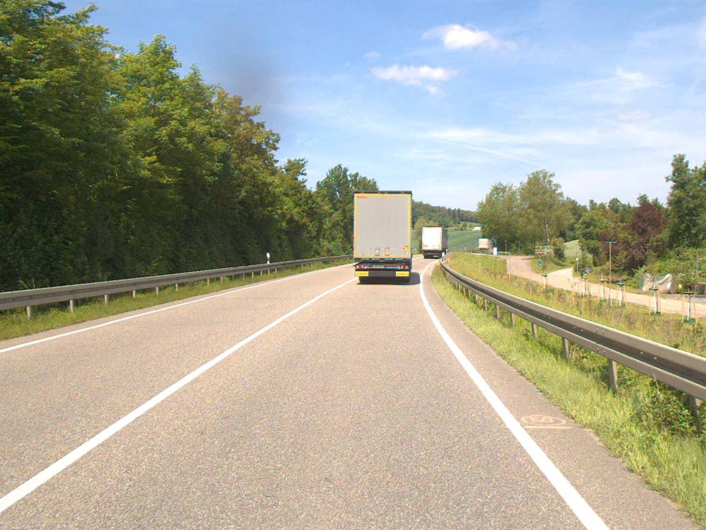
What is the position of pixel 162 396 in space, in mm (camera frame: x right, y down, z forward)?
(-2010, 1320, 8129)

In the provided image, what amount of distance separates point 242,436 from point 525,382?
3.94m

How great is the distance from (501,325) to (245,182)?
31814 millimetres

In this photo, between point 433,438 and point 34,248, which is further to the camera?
point 34,248

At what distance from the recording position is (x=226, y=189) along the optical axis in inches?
1699

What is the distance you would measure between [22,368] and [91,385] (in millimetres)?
1909

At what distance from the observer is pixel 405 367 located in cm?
1013

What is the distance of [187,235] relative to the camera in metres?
38.6

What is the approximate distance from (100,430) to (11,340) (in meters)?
7.66

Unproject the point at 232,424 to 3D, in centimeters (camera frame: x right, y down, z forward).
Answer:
(-108, 136, 686)

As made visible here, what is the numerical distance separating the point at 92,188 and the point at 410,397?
22.0m

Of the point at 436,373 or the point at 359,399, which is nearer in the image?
the point at 359,399

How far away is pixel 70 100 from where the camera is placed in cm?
2427

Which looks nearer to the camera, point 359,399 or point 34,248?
point 359,399

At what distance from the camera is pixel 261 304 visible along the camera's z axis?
2119cm

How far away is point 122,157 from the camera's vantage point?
27.1m

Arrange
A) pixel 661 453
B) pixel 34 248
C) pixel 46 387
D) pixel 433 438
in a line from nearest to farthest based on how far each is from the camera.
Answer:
pixel 661 453
pixel 433 438
pixel 46 387
pixel 34 248

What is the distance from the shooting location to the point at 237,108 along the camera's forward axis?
4848 centimetres

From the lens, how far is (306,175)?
63.3 metres

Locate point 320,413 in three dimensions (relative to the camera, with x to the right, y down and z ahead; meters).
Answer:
(-0.30, 1.33, 7.17)

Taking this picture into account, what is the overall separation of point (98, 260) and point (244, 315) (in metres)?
9.69

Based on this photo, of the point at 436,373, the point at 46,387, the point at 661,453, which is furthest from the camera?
the point at 436,373

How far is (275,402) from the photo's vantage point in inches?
306
